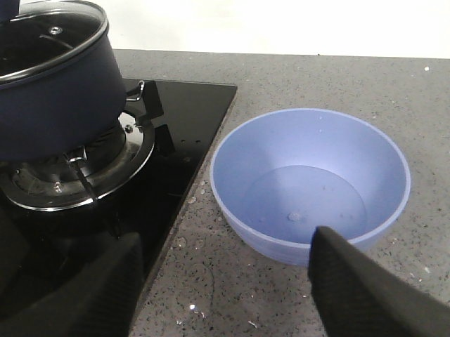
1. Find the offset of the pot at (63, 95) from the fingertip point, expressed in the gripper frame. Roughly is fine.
Left by 13 cm, up by 2 cm, forward by 19 cm.
